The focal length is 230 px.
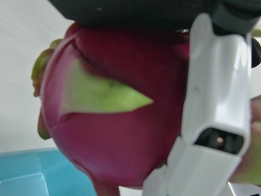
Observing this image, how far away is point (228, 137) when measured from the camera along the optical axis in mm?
70

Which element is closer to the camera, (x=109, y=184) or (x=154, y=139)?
(x=154, y=139)

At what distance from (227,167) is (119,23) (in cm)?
6.8

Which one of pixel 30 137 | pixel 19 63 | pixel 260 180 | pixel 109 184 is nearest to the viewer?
pixel 260 180

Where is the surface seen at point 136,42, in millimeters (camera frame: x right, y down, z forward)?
(2, -23, 95)

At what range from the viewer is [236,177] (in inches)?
3.74

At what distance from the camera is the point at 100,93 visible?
9.2 centimetres

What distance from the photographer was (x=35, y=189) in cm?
36.1

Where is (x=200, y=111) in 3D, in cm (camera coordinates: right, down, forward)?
(2.1, 0.4, 7.1)

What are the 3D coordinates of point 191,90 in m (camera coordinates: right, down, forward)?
(0.020, -0.003, 0.078)

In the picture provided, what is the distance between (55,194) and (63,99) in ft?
1.117

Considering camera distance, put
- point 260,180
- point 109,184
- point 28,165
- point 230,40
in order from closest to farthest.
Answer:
point 230,40 → point 260,180 → point 109,184 → point 28,165

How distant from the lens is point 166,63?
0.092 metres

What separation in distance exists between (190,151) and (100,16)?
0.061m

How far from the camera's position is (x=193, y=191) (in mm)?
80

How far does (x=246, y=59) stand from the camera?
73 millimetres

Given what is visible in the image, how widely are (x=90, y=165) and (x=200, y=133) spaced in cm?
5.7

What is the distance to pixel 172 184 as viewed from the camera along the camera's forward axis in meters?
0.083

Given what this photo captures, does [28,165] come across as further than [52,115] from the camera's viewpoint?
Yes

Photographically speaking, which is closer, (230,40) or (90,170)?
(230,40)

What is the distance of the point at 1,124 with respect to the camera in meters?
0.359

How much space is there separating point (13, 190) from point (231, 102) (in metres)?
0.346

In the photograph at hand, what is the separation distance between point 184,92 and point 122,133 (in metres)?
0.030
